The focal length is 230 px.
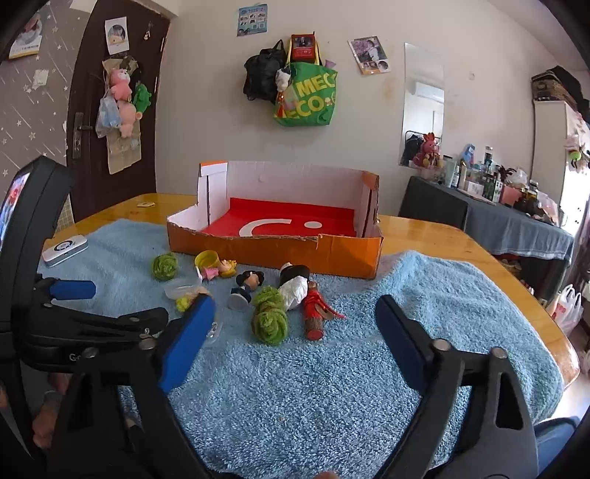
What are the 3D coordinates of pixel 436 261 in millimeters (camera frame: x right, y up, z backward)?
(226, -41, -308)

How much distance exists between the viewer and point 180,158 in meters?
1.462

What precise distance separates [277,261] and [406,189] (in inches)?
52.97

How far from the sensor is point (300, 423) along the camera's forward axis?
0.339 ft

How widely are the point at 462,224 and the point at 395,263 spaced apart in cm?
68.1

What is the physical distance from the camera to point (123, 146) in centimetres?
108.7

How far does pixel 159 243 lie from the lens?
1.031 ft

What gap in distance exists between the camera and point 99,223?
0.390 m

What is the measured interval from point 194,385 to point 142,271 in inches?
7.02

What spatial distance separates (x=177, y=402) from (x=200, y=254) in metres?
0.200

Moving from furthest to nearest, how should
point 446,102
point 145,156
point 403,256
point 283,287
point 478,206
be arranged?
point 145,156 > point 446,102 > point 478,206 > point 403,256 > point 283,287

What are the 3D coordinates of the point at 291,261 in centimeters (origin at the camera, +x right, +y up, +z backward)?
(-0.2, -3.1, -26.1)

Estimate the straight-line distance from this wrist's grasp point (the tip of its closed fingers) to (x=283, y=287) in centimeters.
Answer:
7.9

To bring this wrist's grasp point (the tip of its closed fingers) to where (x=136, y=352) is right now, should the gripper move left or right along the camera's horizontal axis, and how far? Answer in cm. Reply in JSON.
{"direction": "left", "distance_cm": 5.7}

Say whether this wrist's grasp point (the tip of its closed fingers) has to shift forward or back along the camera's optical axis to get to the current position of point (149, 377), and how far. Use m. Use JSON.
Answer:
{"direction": "back", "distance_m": 0.079}

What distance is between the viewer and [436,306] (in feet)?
0.679

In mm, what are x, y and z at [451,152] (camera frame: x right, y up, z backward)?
(1048, 548, -1172)

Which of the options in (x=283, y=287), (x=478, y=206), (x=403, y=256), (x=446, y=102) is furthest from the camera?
(x=446, y=102)

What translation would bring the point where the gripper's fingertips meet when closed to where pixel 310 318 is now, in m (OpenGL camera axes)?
(0.013, -0.033, -0.050)

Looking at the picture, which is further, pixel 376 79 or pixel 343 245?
pixel 376 79

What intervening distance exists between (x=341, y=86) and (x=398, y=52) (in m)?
0.486

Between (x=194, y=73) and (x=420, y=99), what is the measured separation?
153.2 cm

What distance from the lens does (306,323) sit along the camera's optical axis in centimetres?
17.7

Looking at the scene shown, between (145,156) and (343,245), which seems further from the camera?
(145,156)

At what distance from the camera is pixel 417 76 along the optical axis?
1.022 meters

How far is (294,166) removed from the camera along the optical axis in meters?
0.433

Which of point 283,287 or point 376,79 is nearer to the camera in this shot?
point 283,287
